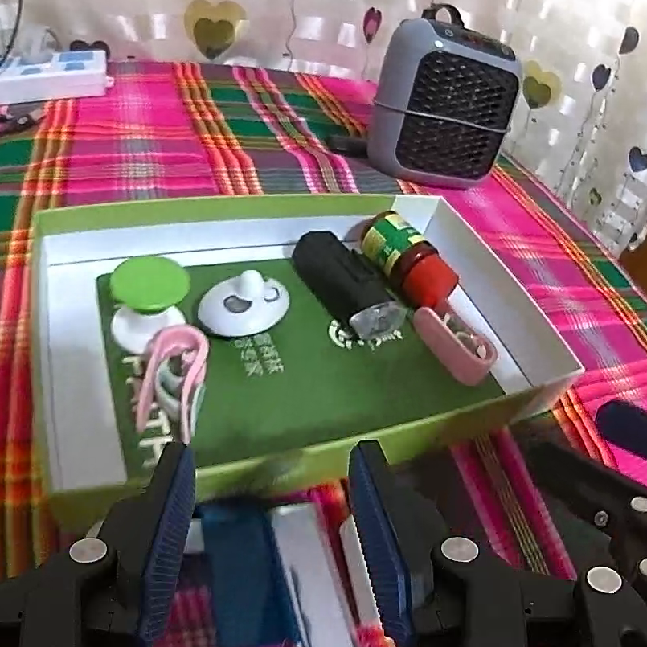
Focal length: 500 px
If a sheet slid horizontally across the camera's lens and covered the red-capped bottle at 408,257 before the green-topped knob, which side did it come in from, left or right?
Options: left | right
right

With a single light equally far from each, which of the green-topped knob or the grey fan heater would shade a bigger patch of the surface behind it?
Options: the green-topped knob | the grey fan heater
the grey fan heater

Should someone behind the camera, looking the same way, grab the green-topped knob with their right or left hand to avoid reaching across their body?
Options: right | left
left

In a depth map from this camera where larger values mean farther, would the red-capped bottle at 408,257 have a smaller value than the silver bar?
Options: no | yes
no

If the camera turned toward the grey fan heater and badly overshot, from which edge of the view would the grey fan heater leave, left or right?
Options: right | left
left

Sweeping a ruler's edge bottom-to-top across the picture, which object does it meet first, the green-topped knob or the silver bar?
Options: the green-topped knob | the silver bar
the silver bar

